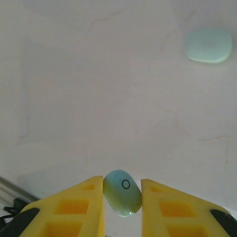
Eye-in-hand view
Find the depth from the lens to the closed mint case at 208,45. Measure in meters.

Depth: 0.248 m.

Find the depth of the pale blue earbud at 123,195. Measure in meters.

Depth: 0.086 m.

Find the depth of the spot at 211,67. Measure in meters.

Depth: 0.261 m.

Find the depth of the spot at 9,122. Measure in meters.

Depth: 0.554 m.

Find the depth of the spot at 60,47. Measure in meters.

Depth: 0.427 m.

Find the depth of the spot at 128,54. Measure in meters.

Depth: 0.332 m.

